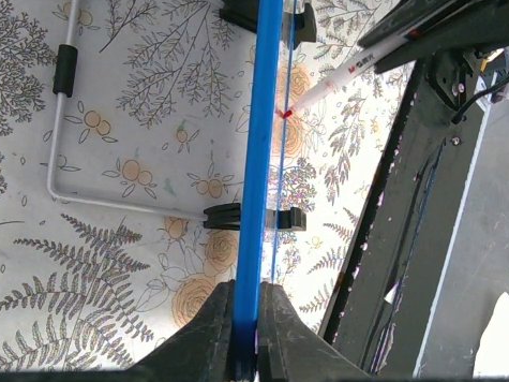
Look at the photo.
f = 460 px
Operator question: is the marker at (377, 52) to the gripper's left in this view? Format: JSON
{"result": false}
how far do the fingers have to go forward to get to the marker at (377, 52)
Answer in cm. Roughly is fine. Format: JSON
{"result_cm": 15}
